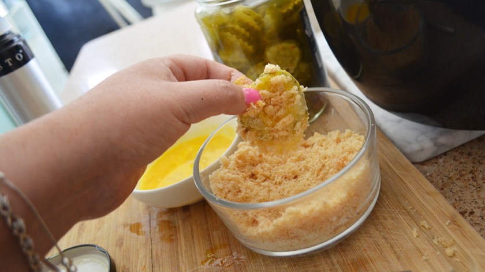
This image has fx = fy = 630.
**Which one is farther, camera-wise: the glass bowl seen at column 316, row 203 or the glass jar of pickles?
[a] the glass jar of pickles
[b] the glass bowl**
[a]

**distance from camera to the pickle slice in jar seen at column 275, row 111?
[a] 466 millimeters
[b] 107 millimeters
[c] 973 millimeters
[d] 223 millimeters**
[a]

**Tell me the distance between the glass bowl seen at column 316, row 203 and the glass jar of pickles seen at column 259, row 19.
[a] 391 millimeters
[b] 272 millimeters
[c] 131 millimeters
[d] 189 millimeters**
[d]

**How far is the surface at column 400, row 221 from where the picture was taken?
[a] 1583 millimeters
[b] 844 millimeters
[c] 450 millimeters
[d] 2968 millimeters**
[c]

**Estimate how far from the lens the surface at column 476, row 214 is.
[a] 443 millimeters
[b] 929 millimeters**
[a]

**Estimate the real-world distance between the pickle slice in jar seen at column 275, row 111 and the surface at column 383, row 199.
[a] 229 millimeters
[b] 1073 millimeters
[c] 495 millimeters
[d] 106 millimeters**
[d]

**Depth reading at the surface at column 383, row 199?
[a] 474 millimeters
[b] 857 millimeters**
[a]

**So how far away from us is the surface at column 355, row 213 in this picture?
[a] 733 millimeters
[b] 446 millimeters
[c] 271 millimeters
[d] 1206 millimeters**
[b]

